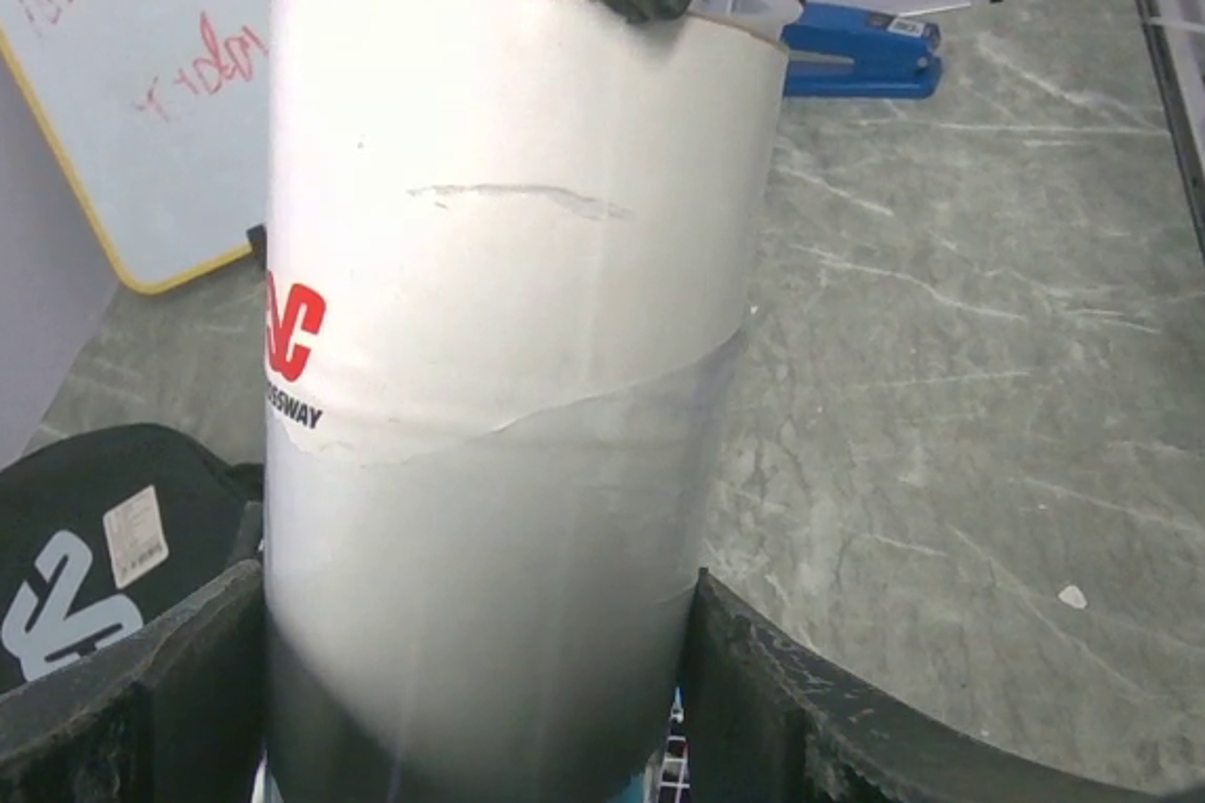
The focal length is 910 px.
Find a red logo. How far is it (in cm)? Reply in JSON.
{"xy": [301, 318], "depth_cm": 10.1}
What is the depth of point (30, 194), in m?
0.645
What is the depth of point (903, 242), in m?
0.495
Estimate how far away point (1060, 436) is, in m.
0.404
